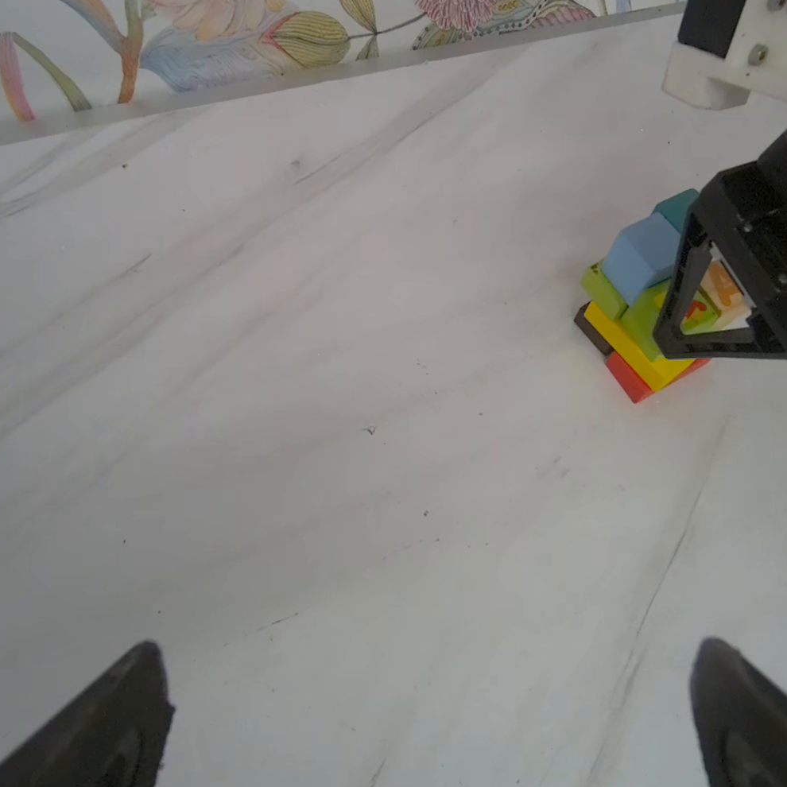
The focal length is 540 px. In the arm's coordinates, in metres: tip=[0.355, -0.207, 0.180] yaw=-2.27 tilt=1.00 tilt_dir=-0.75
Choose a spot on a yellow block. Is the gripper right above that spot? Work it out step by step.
Yellow block: pixel (658, 376)
Going straight down, the gripper lands at: (396, 695)
Gap right in the picture ≈ 0.142 m
Gap up in the picture ≈ 0.145 m
Picture right, in the arm's axes = (cos(yaw), sin(yaw)) = (cos(-2.27), sin(-2.27)) = (-0.644, -0.765)
Picture up, in the arm's axes = (-sin(yaw), cos(yaw)) = (0.765, -0.644)
Move = gap right · picture right + gap up · picture up = 0.142 · (-0.644, -0.765) + 0.145 · (0.765, -0.644) = (0.019, -0.202) m
Goal = tip + move = (0.355, -0.207) + (0.019, -0.202) = (0.374, -0.409) m
Distance to move = √(0.019² + (-0.202)²) = 0.203 m
Lined up (within 0.02 m)? 0.203 ≥ 0.02, so no
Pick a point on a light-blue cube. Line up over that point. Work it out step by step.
Light-blue cube: pixel (642, 257)
Going straight down, the gripper lands at: (396, 695)
Gap right in the picture ≈ 0.119 m
Gap up in the picture ≈ 0.181 m
Picture right, in the arm's axes = (cos(yaw), sin(yaw)) = (cos(-2.27), sin(-2.27)) = (-0.644, -0.765)
Picture up, in the arm's axes = (-sin(yaw), cos(yaw)) = (0.765, -0.644)
Move = gap right · picture right + gap up · picture up = 0.119 · (-0.644, -0.765) + 0.181 · (0.765, -0.644) = (0.062, -0.208) m
Goal = tip + move = (0.355, -0.207) + (0.062, -0.208) = (0.417, -0.415) m
Distance to move = √(0.062² + (-0.208)²) = 0.217 m
Already lined up (within 0.02 m)? 0.217 ≥ 0.02, so no
